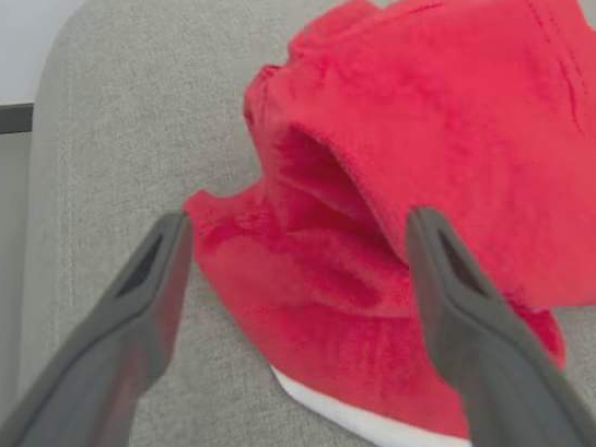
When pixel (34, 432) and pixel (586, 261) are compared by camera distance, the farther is pixel (586, 261).
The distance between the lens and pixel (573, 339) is 8 inches.
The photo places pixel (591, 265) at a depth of 7 inches.
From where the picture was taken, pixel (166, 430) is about 7 inches away.
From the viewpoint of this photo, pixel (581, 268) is 7 inches away.
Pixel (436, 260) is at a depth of 4 inches.
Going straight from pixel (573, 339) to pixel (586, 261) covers 2 inches.
